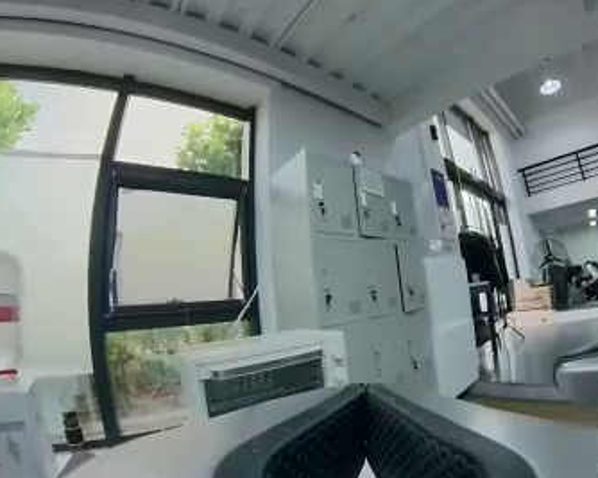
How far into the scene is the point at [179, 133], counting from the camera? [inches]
It's about 71.8 in away.
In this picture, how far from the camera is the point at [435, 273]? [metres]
The camera is 1.642 m from the point at [435, 273].
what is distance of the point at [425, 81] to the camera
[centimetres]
Close to 206.2 cm.
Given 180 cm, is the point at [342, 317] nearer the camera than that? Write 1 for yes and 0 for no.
1
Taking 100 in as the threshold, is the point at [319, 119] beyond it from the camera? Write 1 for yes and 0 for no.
0
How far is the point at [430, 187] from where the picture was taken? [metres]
Close to 2.743 m.
